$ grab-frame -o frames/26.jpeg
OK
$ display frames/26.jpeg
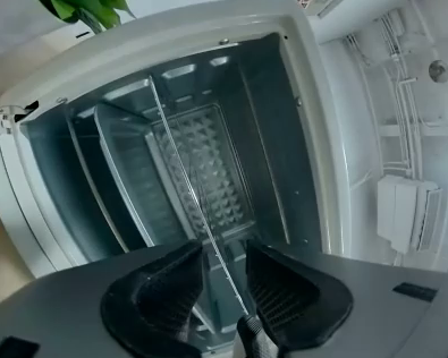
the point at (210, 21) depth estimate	8.0 centimetres
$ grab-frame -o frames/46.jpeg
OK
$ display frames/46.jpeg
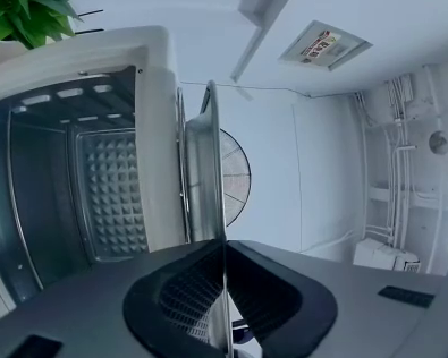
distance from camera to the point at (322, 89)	154.6 centimetres
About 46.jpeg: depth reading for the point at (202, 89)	135.1 centimetres
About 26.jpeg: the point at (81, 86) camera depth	8.4 centimetres
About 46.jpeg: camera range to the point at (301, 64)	110.5 centimetres
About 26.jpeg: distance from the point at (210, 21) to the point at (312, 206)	17.8 centimetres
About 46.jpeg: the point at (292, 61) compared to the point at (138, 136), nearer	the point at (138, 136)
